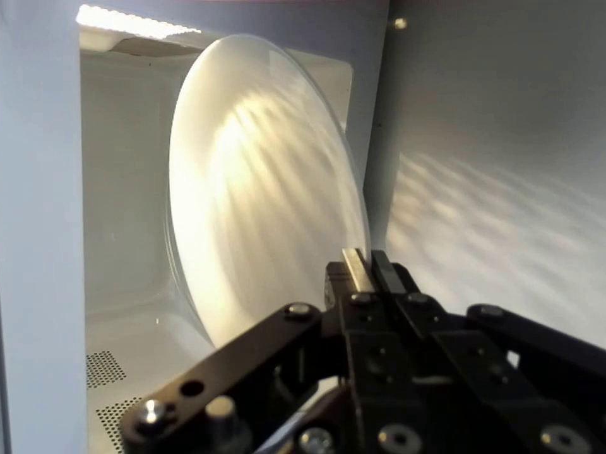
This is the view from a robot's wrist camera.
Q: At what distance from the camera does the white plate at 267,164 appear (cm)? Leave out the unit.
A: 22.7
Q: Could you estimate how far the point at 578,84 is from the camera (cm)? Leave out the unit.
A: 23.6
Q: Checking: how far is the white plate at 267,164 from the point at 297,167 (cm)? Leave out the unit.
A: 2.2
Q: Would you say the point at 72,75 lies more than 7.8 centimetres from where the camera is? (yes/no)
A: Yes.
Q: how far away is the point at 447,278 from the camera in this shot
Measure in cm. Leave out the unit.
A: 30.2
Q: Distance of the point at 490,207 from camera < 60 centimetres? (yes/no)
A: Yes.
